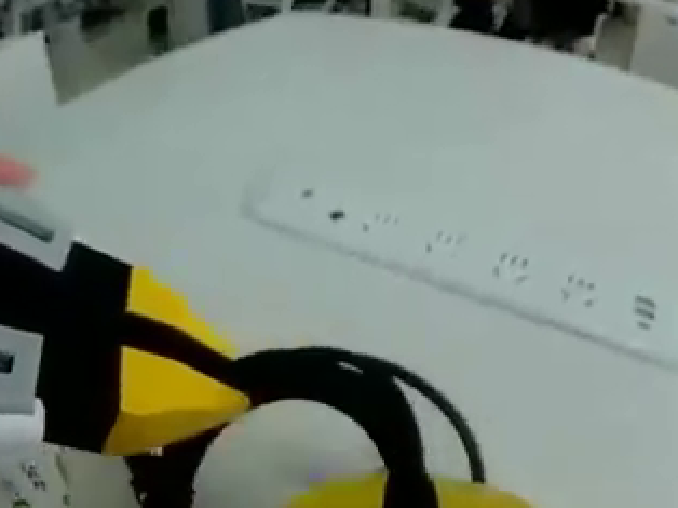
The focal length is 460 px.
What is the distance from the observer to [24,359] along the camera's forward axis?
0.290 feet

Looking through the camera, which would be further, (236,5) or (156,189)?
(236,5)

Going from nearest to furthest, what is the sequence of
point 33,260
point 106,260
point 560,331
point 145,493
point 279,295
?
point 33,260 < point 106,260 < point 145,493 < point 560,331 < point 279,295

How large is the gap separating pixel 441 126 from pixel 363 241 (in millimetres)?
183

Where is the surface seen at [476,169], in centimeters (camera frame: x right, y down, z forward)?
(10.5, -6.7, 34.1)

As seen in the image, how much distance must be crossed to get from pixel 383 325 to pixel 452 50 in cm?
53.4

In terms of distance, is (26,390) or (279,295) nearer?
(26,390)

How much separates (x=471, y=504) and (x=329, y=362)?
0.242 feet

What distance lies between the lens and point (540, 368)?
7.78 inches

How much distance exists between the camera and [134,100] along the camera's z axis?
0.52 metres

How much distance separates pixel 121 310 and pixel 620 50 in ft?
9.97

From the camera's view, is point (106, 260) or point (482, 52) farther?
point (482, 52)

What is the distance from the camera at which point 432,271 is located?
0.833 feet

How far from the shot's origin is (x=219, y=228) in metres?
0.30

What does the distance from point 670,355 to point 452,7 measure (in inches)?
88.57

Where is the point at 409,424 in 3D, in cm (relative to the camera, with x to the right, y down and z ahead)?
(2.0, 5.0, 12.7)

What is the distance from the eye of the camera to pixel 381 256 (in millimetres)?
266

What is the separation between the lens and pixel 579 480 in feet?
0.50

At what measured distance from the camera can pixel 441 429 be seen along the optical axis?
179 millimetres

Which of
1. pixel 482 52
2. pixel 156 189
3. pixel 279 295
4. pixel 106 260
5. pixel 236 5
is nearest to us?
pixel 106 260

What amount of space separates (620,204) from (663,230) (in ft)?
0.13

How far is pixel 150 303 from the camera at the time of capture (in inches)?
5.16

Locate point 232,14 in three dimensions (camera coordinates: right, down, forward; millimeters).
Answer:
(-846, -1777, 3026)
